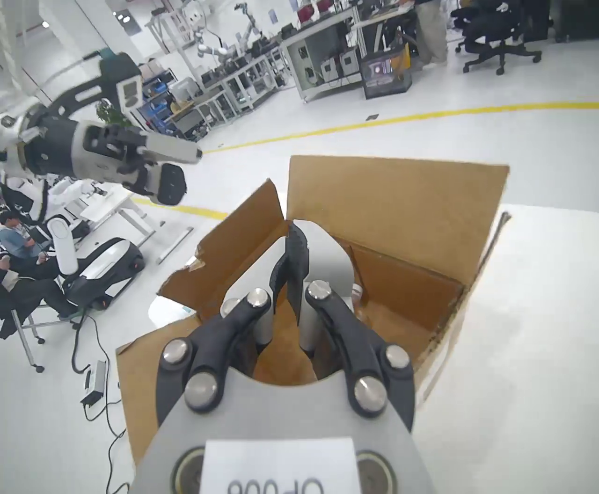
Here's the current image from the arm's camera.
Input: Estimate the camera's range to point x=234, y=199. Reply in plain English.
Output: The camera's distance to point x=234, y=199 comes out to 233.0 cm.
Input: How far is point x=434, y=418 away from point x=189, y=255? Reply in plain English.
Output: A string stretched from point x=434, y=418 to point x=189, y=255 would measure 202.3 cm.
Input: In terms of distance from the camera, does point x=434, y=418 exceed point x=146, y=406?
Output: yes
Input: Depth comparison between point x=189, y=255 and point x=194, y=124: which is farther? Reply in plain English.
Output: From the camera's viewpoint, the farther of point x=189, y=255 and point x=194, y=124 is point x=194, y=124.
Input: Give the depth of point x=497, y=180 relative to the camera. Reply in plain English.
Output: The distance between the lens and point x=497, y=180 is 20.2 cm.
